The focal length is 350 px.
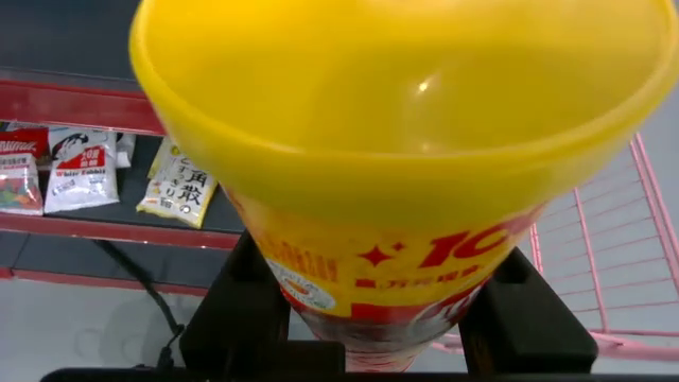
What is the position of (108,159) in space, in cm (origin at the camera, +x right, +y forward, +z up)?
(-44.3, 67.8, 6.5)

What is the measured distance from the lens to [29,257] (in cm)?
102.5

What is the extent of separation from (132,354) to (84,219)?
0.538 metres

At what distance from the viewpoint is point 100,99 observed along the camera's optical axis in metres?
0.304

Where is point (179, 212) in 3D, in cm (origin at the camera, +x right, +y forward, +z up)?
(-29.8, 66.5, -3.8)

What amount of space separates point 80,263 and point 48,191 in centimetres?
45.8

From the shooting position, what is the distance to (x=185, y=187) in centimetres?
67.9

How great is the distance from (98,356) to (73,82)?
1004mm

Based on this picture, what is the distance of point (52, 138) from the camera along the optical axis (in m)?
0.682

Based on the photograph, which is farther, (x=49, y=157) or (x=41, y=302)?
(x=41, y=302)

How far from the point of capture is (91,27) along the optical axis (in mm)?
324

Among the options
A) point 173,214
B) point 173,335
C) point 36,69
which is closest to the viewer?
point 36,69

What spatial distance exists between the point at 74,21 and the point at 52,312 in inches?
41.48

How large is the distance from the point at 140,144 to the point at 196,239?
0.796 ft

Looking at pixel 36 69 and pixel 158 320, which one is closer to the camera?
pixel 36 69

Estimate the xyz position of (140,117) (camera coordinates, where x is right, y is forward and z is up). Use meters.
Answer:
(-0.177, 0.315, 0.069)

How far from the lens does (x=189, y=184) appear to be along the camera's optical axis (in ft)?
2.239

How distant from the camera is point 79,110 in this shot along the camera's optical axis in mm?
313

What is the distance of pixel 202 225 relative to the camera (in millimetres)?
675

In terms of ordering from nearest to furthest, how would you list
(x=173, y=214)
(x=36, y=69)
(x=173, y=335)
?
(x=36, y=69) < (x=173, y=214) < (x=173, y=335)

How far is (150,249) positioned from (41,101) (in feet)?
2.745

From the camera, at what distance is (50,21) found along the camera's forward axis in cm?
32.4

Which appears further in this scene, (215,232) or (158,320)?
(158,320)
